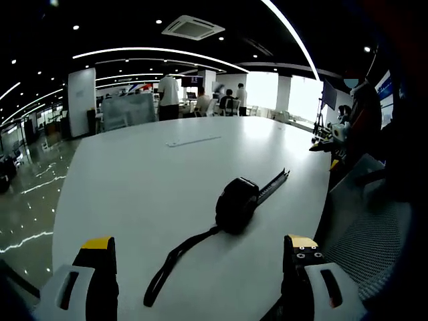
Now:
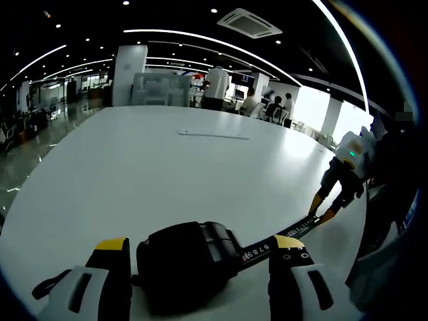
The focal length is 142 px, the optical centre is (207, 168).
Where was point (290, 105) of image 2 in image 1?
[242, 94]
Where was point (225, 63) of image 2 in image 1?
[170, 68]
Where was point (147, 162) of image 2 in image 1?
[170, 172]
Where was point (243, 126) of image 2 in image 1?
[213, 126]
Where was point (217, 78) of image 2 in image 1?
[170, 86]
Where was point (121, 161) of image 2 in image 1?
[149, 177]
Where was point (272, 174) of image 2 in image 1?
[251, 156]
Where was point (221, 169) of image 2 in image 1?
[220, 162]
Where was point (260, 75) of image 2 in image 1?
[206, 72]
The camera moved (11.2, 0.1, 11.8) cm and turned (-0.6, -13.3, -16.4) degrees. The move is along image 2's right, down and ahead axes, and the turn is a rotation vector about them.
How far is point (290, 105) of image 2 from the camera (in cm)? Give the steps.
Same point in image 1: (242, 94)
Lens distortion: too large to triangulate
Depth by eye ≈ 325.7 cm
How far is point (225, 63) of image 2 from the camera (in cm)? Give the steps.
Same point in image 1: (170, 68)
Lens distortion: too large to triangulate
Depth by eye ≈ 541.3 cm
